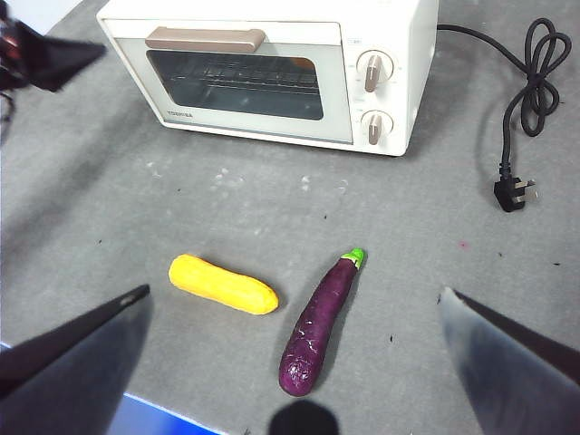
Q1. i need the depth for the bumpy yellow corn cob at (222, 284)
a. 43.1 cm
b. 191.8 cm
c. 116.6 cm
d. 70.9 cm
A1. a

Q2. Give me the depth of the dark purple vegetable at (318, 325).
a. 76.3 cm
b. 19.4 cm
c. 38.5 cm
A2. c

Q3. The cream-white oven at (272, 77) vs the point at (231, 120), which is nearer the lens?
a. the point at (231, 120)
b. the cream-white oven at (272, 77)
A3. b

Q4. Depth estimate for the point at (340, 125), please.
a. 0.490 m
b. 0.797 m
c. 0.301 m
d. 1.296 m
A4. a

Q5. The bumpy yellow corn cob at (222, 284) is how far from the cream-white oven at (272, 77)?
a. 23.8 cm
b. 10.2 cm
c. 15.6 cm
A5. a

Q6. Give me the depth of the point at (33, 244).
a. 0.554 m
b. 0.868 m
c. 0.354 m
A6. a

